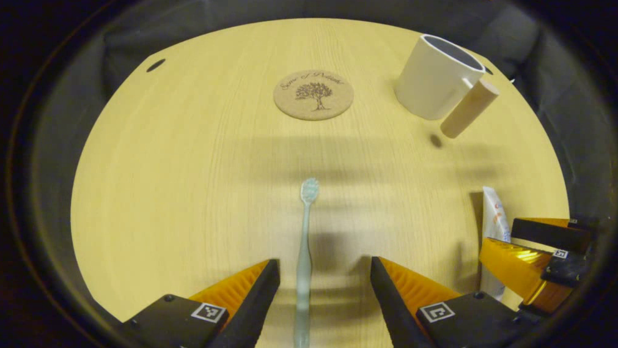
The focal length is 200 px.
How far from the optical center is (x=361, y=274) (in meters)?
0.145

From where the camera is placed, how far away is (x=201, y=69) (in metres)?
0.254

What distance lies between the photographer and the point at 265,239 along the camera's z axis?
0.517ft

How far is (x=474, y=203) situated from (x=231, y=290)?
0.821 feet

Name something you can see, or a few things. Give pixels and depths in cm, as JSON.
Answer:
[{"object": "toothbrush", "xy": [304, 264], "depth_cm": 14.6}]

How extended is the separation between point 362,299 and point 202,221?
170 mm

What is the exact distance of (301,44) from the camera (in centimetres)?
26.6

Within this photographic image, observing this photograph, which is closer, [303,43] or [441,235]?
[441,235]

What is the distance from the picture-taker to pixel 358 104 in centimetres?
20.9

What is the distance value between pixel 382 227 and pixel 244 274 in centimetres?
12.2

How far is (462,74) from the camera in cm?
11.9

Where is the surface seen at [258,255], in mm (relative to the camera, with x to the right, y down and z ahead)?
(-45, 80, 152)

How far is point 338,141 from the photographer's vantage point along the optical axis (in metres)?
0.191

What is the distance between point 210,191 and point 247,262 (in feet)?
0.276

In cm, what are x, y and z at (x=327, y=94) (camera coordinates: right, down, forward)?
(2.0, -10.5, 20.9)

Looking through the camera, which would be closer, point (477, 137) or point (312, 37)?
point (477, 137)

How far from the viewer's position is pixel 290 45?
26.5cm

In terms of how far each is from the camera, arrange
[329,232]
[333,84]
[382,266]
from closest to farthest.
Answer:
[382,266] → [329,232] → [333,84]
